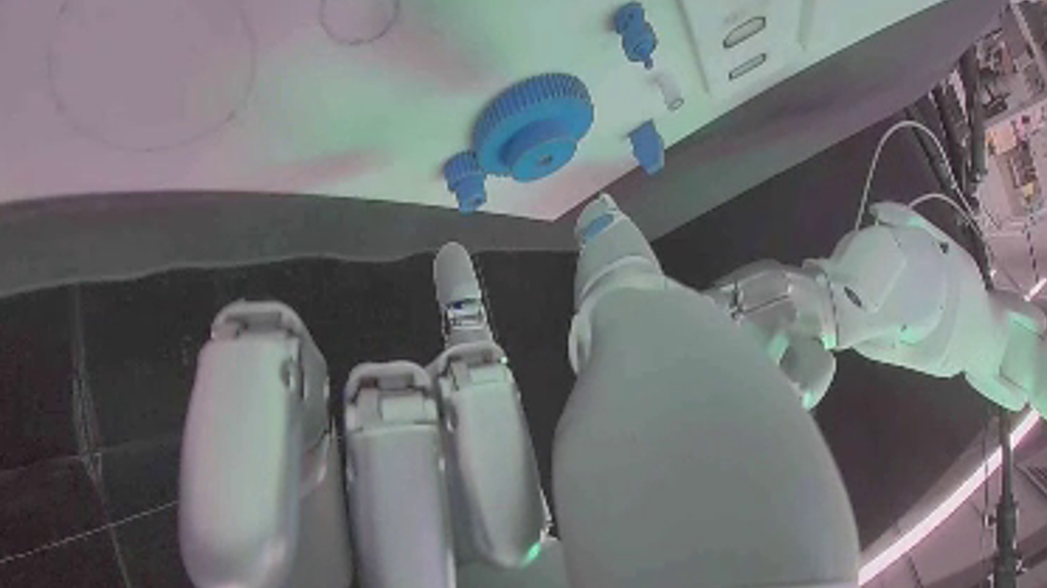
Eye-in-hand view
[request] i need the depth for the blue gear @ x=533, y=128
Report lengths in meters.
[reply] about 0.154 m
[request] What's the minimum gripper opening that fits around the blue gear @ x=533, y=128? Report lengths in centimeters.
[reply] about 5.3 cm
